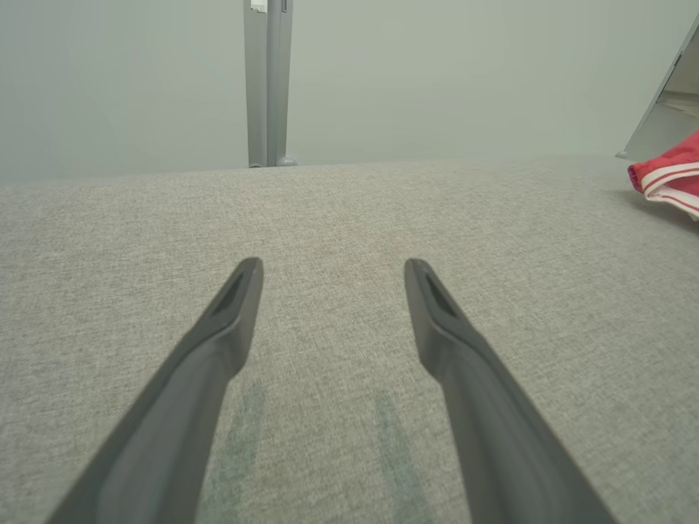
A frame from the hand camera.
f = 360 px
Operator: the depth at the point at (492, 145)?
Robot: ~78 cm.
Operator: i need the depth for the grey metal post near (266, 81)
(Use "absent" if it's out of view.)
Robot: ~53 cm.
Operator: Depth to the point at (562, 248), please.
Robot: ~24 cm.
